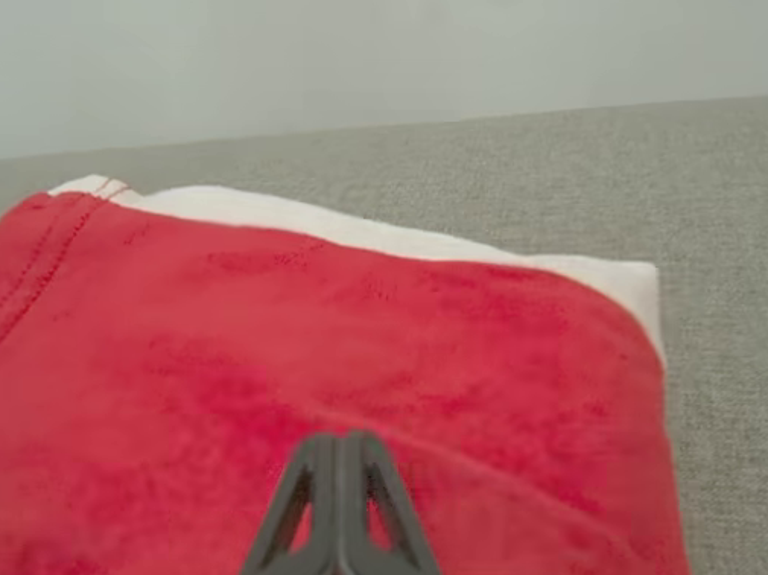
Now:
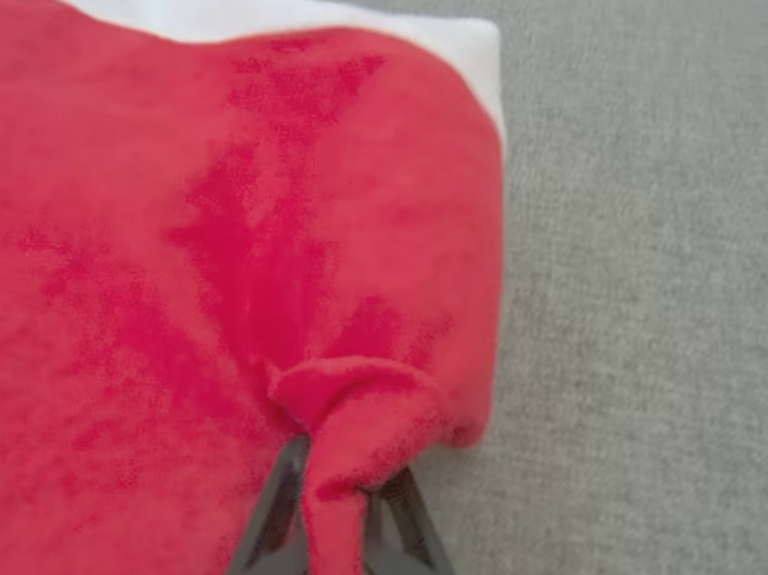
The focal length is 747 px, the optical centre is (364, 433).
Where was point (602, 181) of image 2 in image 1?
[735, 305]
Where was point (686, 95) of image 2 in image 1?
out of view
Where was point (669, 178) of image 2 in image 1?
out of view
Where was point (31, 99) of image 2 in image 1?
[305, 307]
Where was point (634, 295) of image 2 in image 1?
out of view
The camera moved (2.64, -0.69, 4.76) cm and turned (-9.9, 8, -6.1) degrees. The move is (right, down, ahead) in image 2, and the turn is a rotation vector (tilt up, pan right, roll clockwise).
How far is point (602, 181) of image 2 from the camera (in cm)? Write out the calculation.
Match in image 1: (735, 305)
Lens distortion: small
Without the rotation = (735, 305) rotated by (9.9, -8, 6.1) degrees = (642, 213)
Parallax in x = 642 - 602 = 40 px
Pixels from centre = 642 - 364 = 278 px
Depth = (focal length × move right - pixels from centre × move ahead) / parallax = (747 × 2.64 - 278 × 4.76) / 40 = (1972.08 - 1323.28) / 40 = 648.8 / 40 = 16.2 cm
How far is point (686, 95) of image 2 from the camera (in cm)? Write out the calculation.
Match in image 1: out of view, so can't triangulate
Depth by eye ≈ 18.3 cm
